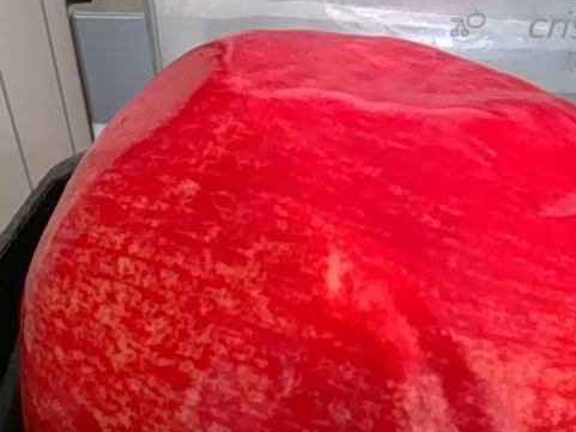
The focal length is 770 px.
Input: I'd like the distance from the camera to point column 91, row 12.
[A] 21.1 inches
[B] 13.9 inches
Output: A
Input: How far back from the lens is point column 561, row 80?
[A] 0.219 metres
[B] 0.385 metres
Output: B
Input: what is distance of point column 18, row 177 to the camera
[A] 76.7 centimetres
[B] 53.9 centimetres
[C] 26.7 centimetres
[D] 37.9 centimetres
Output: A
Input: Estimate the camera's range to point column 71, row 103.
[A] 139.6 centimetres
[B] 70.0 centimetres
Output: B
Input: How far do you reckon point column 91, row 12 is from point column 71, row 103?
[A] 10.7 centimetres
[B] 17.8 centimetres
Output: B
